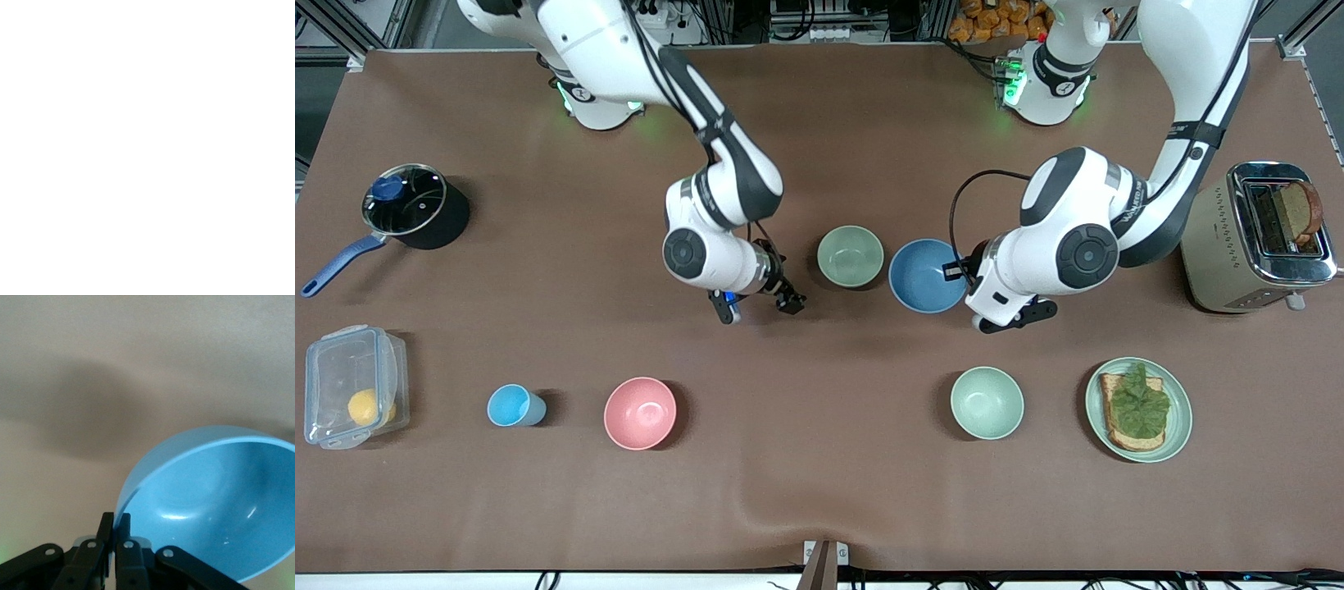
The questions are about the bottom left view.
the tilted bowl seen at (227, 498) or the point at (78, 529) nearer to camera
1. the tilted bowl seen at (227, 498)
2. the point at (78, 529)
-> 1. the tilted bowl seen at (227, 498)
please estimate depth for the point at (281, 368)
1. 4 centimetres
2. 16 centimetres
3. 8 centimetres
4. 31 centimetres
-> 4. 31 centimetres
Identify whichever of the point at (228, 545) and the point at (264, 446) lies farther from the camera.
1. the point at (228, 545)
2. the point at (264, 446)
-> 1. the point at (228, 545)
